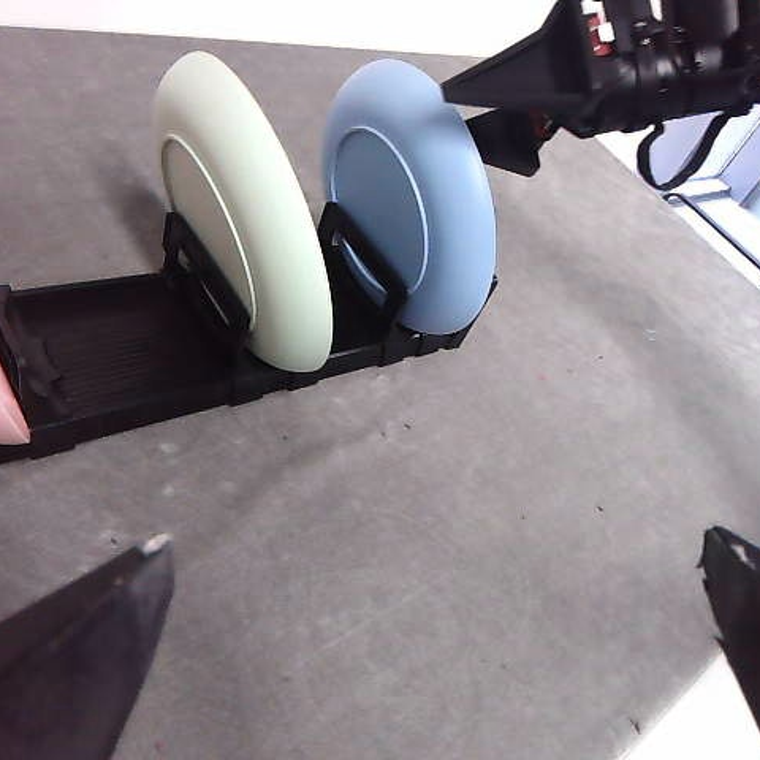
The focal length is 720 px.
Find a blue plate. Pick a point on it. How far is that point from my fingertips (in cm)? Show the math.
Where the fingertips would meet: pixel (445, 553), depth ≈ 12.3 cm
Blue plate: pixel (401, 159), depth ≈ 45.6 cm
Forward = object depth - fingertip depth = 45.6 - 12.3 = 33.3 cm
Right of the fingertips ≈ -2.5 cm
Down from the fingertips ≈ -17.0 cm
Straight-line distance = sqrt(forward^2 + right^2 + down^2) = sqrt(33.3^2 + (-2.5)^2 + (-17.0)^2) = 37.5 cm
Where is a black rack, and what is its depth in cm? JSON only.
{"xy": [105, 357], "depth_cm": 46.8}
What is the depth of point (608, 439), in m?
0.63
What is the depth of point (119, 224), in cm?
56.2
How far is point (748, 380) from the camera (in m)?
0.79
